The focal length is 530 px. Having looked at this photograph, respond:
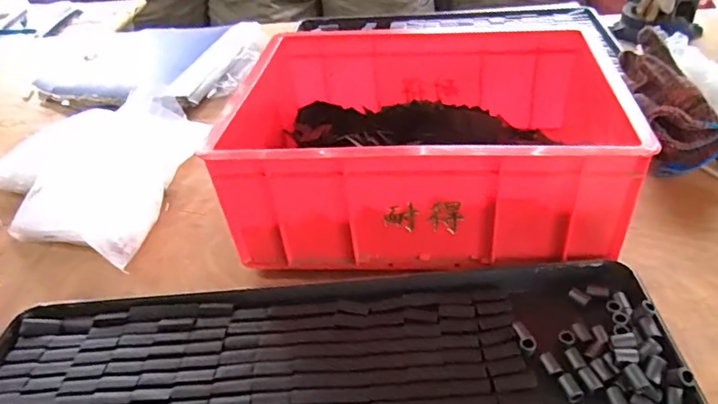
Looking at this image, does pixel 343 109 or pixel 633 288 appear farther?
pixel 343 109

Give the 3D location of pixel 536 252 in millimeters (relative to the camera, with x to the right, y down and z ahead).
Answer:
(179, 51, 518)

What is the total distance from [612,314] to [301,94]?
1.567 ft

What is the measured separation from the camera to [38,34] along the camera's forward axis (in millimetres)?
1403

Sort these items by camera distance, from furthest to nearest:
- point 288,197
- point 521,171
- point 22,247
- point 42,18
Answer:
1. point 42,18
2. point 22,247
3. point 288,197
4. point 521,171

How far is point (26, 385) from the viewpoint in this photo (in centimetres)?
47.6

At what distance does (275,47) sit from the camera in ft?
2.212

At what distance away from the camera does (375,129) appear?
0.664 metres

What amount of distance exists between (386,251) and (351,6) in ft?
6.921

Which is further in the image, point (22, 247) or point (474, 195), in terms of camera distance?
point (22, 247)

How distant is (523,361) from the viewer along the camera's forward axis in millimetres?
432

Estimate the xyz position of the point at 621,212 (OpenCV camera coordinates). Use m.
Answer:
(0.246, 0.010, 0.476)

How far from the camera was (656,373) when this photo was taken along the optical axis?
400mm

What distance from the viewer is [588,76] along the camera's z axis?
0.665 m

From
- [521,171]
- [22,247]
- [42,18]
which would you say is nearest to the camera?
[521,171]

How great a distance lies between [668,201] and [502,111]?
24.2cm

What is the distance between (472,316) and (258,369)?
0.641ft

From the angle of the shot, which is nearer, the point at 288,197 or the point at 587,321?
the point at 587,321

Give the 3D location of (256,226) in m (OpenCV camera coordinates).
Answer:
(-0.098, 0.025, 0.537)

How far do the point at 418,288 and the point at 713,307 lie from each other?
0.279 meters

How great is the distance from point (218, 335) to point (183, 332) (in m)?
0.033

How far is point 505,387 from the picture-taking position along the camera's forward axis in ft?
1.363

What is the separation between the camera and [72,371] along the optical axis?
481mm
